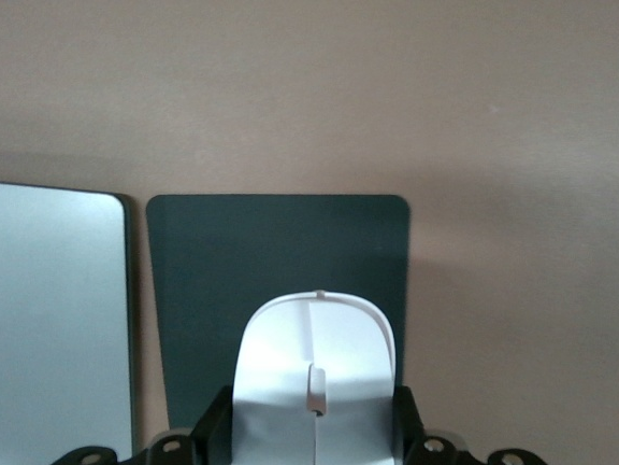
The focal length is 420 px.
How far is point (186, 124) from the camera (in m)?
0.245
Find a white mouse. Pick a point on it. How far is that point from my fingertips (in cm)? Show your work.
Where the fingertips would meet: pixel (314, 420), depth: about 16.4 cm
White mouse: pixel (314, 376), depth: about 14.6 cm
Forward = object depth - fingertip depth = 14.6 - 16.4 = -1.8 cm
Right of the fingertips: about 0.1 cm
Down from the fingertips: about -2.3 cm
Total distance = sqrt(forward^2 + right^2 + down^2) = sqrt((-1.8)^2 + 0.1^2 + (-2.3)^2) = 2.9 cm
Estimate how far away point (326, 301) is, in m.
0.148
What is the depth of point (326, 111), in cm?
24.3
